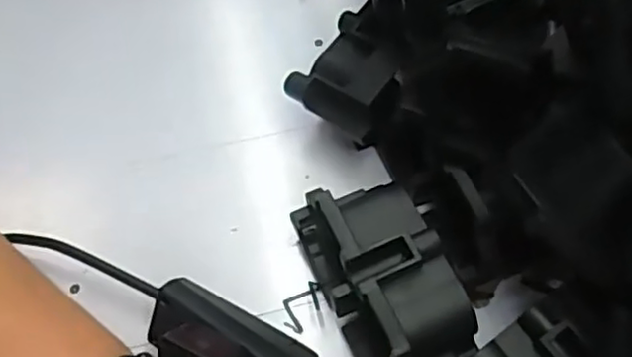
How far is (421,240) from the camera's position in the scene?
0.903 feet

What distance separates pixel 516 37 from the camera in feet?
0.872

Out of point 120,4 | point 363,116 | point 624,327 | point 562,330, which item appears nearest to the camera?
point 624,327

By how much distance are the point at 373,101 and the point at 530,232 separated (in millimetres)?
105

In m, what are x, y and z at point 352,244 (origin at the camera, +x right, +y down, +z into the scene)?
(0.015, 0.027, 0.274)

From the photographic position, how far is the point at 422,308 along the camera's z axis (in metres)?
0.268

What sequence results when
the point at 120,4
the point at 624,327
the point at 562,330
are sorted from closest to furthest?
the point at 624,327
the point at 562,330
the point at 120,4

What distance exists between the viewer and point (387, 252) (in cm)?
27.7

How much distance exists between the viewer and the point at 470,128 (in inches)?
11.10

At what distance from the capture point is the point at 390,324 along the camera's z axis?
0.259 meters

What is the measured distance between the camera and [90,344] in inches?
10.24

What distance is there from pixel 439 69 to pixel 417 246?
73 millimetres

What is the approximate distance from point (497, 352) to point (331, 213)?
90 millimetres

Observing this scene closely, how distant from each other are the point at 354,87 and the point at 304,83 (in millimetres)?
28

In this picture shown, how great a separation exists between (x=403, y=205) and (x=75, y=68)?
0.861ft

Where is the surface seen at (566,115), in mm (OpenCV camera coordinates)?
(92, -23, 240)

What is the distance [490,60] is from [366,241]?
89 millimetres

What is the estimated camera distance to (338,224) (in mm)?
284

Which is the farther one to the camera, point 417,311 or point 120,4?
point 120,4

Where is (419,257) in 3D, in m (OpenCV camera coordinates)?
(0.043, 0.032, 0.271)

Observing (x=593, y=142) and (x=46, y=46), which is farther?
(x=46, y=46)

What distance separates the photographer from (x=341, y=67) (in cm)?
33.7

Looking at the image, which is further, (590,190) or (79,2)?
(79,2)
